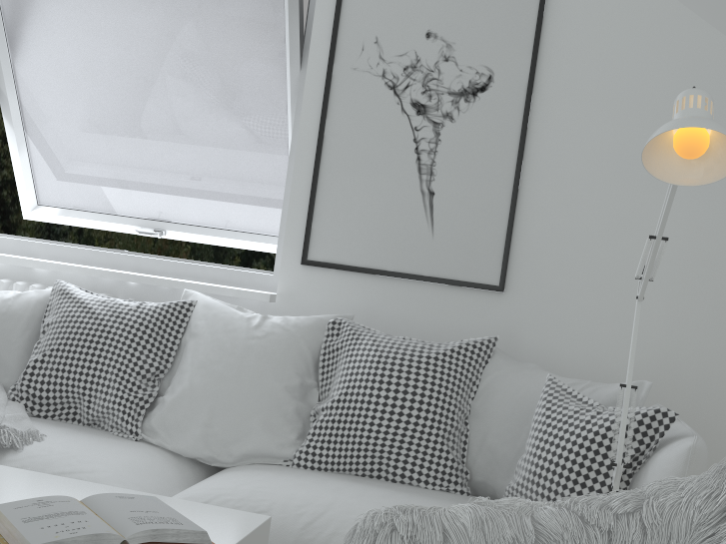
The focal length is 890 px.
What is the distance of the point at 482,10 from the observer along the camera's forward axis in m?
3.05

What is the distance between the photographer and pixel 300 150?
10.4 feet

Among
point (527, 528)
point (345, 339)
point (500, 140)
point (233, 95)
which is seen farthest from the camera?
point (233, 95)

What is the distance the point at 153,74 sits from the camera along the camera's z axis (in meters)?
3.52

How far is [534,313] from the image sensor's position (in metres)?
2.99

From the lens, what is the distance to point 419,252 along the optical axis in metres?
3.06

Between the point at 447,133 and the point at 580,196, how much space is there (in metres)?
0.50

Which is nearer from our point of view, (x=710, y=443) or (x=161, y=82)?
(x=710, y=443)

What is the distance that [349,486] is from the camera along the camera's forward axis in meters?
2.32

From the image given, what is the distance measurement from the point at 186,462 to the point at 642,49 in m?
1.97

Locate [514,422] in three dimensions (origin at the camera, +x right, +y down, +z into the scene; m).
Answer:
(0.43, 0.43, 2.48)

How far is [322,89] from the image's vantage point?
3.17 m

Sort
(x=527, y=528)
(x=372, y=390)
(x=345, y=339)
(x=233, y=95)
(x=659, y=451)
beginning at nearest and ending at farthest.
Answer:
(x=527, y=528) → (x=659, y=451) → (x=372, y=390) → (x=345, y=339) → (x=233, y=95)

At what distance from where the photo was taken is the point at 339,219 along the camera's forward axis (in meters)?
3.13

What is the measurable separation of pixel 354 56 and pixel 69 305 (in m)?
1.28

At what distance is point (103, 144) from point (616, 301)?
7.11ft

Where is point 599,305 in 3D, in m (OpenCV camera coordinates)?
(0.79, 0.11, 2.95)

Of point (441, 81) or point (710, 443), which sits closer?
point (710, 443)

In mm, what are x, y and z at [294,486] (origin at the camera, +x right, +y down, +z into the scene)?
(-178, 554, 2269)

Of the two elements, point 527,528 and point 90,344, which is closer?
point 527,528

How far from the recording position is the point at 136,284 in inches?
129

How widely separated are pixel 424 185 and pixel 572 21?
2.41 feet

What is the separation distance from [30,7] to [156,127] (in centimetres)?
64
